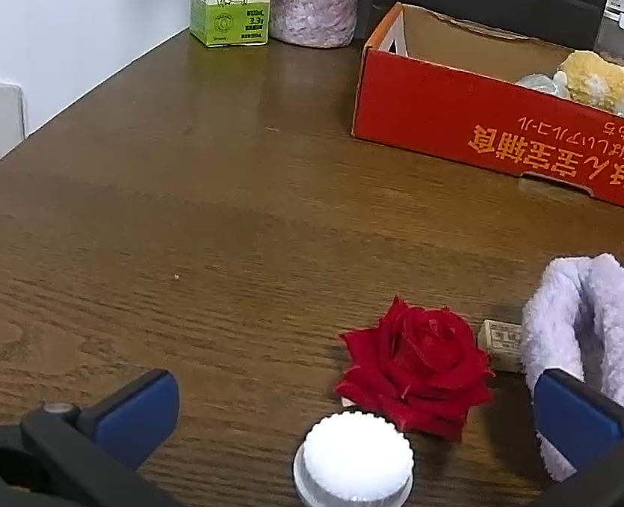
Q: how far away is the point at [208, 128] from the camera in this shot
A rough figure will do.
A: It's about 39 cm away.
Q: Find the depth of the point at [380, 57]. A rough figure will do.
A: Its depth is about 37 cm.
Q: How much extra distance from the camera does the point at [339, 5] have compared with the point at [259, 465]? A rough figure will do.
A: by 39 cm
Q: Looking at this photo, what's the depth of the point at [68, 417]? A rough figure will do.
A: Roughly 10 cm from the viewpoint.
Q: the point at [518, 360] or the point at [225, 172] nearer to camera
A: Going with the point at [518, 360].
Q: Kindly provide the distance between the point at [225, 172] and the point at [68, 417]. A rough figure will do.
A: Straight line: 26 cm.
